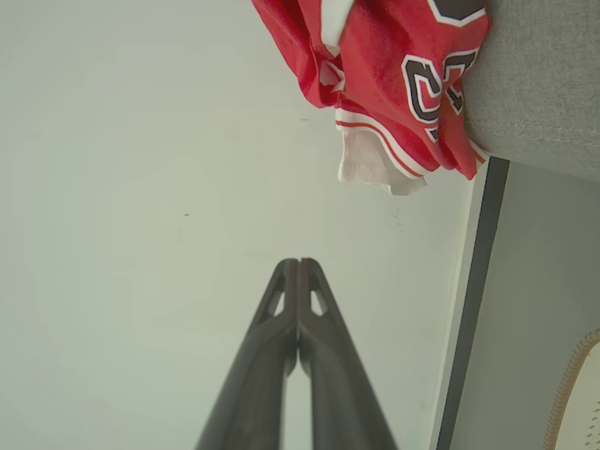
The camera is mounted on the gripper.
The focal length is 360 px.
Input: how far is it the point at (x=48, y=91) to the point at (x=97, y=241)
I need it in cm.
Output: ~25 centimetres
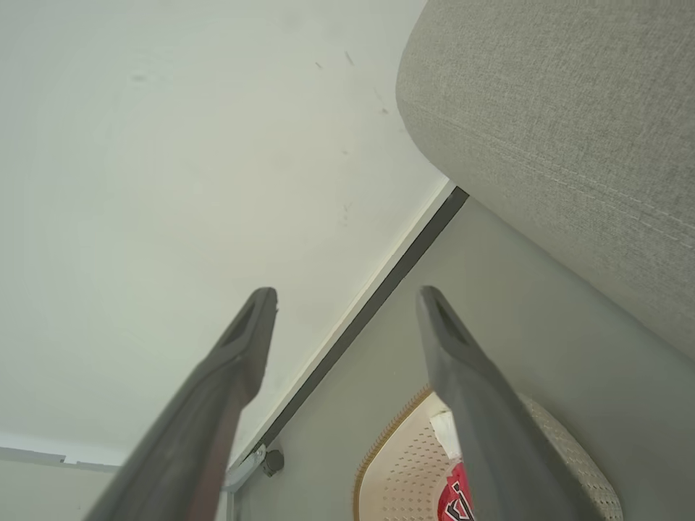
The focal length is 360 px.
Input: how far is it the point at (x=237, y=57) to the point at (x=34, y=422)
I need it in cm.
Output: ~96 centimetres
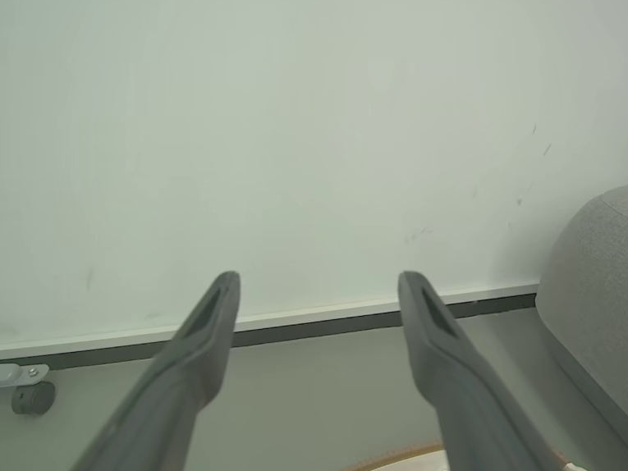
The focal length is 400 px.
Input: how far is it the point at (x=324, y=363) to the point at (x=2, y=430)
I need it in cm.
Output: ~55 centimetres
